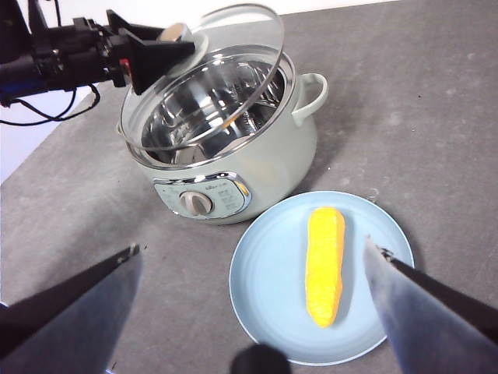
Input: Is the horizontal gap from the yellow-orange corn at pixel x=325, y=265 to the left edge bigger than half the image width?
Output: yes
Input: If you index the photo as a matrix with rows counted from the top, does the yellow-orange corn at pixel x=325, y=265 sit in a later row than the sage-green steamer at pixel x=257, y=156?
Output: yes
